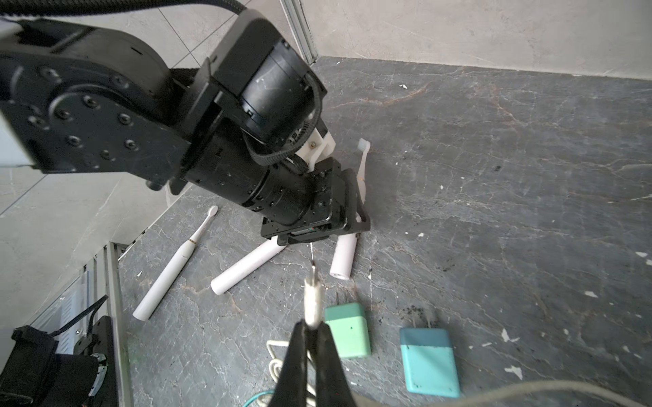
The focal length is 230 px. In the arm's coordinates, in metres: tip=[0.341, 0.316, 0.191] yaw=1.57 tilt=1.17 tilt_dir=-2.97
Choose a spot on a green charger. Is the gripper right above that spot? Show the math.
Green charger: pixel (347, 329)
Where the gripper would land: (315, 334)
Gap right in the picture ≈ -0.024 m, ignoring height (the point only appears right of the landing spot because of the viewpoint)
Gap up in the picture ≈ 0.032 m
Picture right, in the arm's axes = (cos(yaw), sin(yaw)) = (cos(1.57), sin(1.57)) = (0.001, 1.000)
Picture up, in the arm's axes = (-sin(yaw), cos(yaw)) = (-1.000, 0.001)
Move = gap right * picture right + gap up * picture up = -0.024 * (0.001, 1.000) + 0.032 * (-1.000, 0.001) = (-0.032, -0.024) m
Goal = tip + move = (0.341, 0.316) + (-0.032, -0.024) = (0.309, 0.292) m
Length of the move = sqrt((-0.032)^2 + (-0.024)^2) = 0.040 m
Lined up (within 0.02 m)? 0.040 >= 0.02, so no
